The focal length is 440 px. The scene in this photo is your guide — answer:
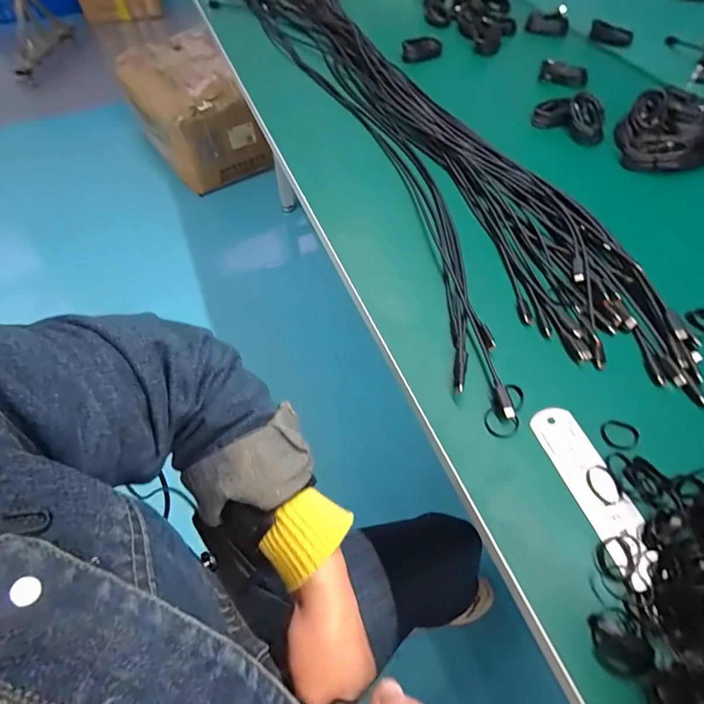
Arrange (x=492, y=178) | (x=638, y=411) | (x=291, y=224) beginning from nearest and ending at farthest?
(x=638, y=411) < (x=492, y=178) < (x=291, y=224)

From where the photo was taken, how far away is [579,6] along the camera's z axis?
4.576ft

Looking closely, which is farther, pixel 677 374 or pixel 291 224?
pixel 291 224

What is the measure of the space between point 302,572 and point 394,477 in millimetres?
1331

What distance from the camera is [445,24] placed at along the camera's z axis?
0.87m

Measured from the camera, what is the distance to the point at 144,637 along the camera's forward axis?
6.07 inches

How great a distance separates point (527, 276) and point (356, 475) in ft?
4.24

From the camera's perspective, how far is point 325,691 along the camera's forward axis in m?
0.28

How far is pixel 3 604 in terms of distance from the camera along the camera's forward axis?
12.9 cm

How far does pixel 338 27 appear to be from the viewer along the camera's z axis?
818mm

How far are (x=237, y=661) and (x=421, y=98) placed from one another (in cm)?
71.9

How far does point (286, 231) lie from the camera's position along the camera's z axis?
79.15 inches

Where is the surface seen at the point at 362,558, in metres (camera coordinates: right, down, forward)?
(0.011, 0.226, 0.479)

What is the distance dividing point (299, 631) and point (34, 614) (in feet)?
0.66

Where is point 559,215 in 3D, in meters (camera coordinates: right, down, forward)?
(0.237, -0.156, 0.499)

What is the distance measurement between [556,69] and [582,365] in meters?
0.59

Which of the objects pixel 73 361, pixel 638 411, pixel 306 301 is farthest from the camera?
pixel 306 301

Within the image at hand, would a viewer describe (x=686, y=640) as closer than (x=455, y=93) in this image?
Yes

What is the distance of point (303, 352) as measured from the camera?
1632 millimetres

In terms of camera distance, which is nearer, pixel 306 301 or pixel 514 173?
pixel 514 173

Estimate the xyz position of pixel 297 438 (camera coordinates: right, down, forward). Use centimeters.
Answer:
(-4.0, 6.4, 32.0)

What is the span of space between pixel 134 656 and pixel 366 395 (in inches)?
59.10

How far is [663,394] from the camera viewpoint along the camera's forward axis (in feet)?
1.24
